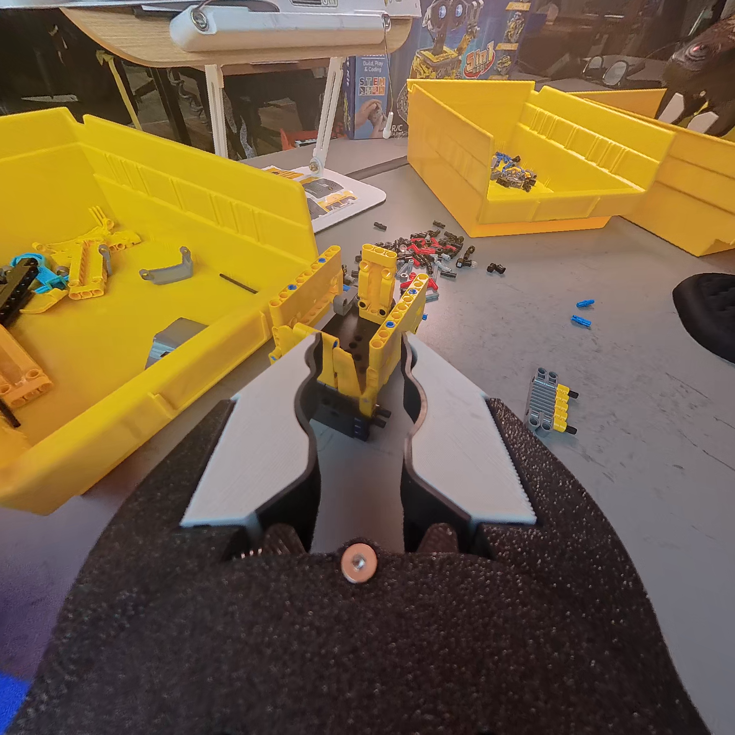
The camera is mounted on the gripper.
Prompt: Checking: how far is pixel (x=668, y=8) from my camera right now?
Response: approx. 234.8 centimeters

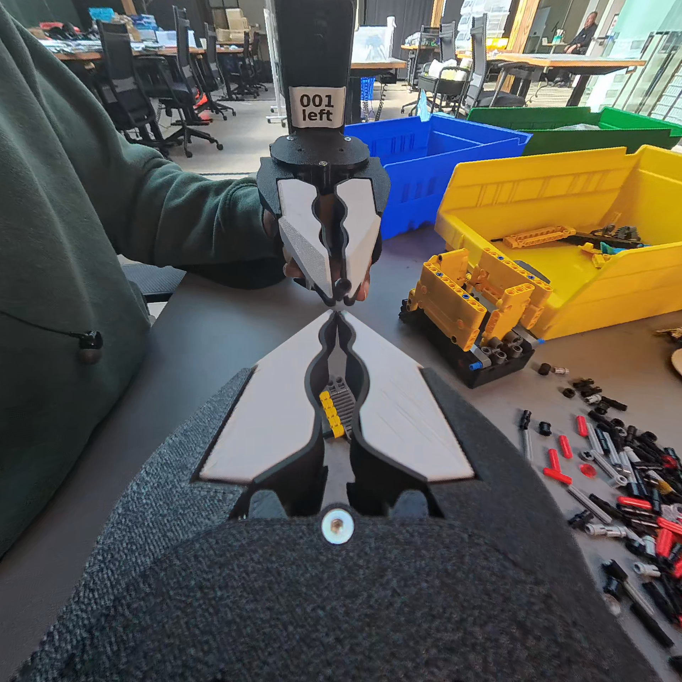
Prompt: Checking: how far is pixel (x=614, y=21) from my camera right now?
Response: approx. 383.4 centimeters

